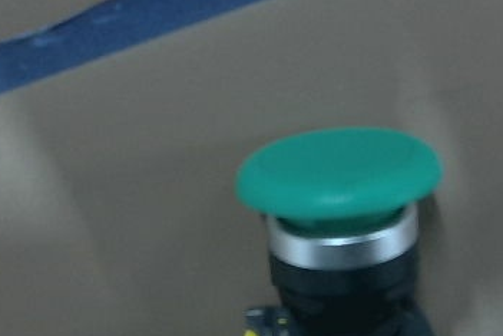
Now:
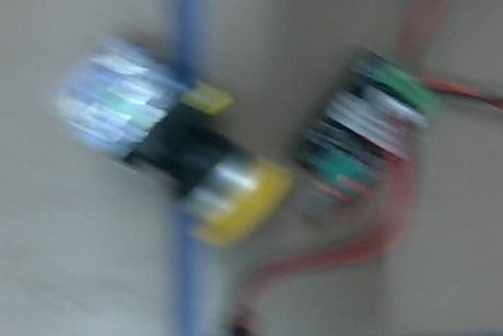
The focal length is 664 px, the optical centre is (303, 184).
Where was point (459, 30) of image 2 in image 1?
out of view
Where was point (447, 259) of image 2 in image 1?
out of view
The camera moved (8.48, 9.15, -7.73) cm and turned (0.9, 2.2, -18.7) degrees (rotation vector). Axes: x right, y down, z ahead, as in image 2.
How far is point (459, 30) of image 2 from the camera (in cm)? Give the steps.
In image 1: out of view, so can't triangulate
Estimated depth ≈ 25.4 cm
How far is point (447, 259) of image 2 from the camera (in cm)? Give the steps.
In image 1: out of view, so can't triangulate
Estimated depth ≈ 28.2 cm
